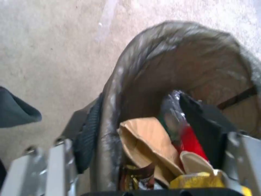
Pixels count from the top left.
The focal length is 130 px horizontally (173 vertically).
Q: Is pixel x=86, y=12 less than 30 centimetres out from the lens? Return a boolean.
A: False
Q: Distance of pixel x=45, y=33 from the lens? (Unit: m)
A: Pixel x=45, y=33 has a depth from the camera of 0.493 metres.
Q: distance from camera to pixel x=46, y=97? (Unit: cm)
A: The depth of pixel x=46, y=97 is 42.0 centimetres.
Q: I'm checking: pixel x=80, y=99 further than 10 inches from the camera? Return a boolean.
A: True
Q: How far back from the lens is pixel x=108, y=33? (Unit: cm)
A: Relative to the camera, pixel x=108, y=33 sits at a depth of 52.7 centimetres.
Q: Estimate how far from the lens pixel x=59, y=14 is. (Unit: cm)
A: In this image, the depth of pixel x=59, y=14 is roughly 53.0 centimetres.
